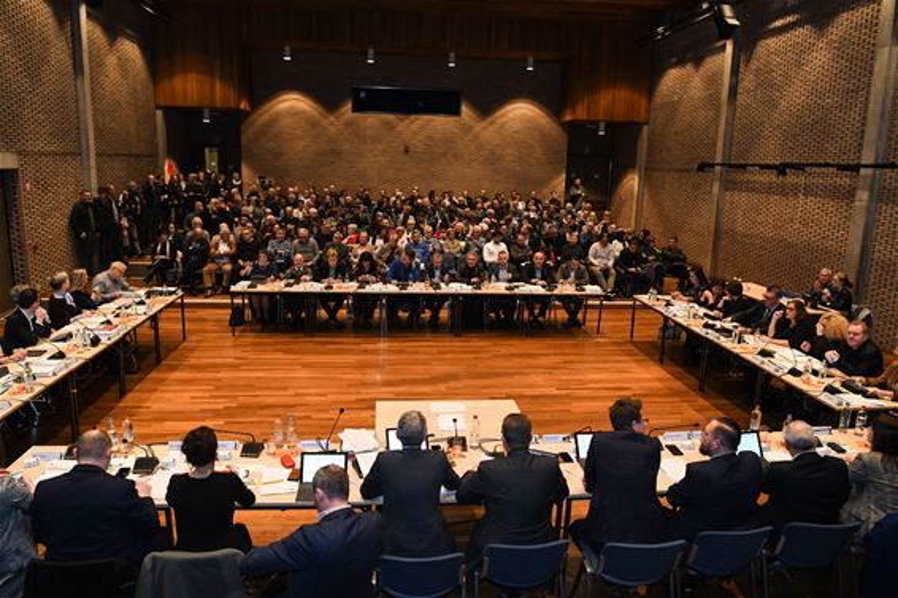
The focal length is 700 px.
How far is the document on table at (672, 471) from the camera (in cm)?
474.6
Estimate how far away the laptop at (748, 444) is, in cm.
495.7
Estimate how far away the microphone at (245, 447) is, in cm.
482.4
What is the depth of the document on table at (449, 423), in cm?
541.8
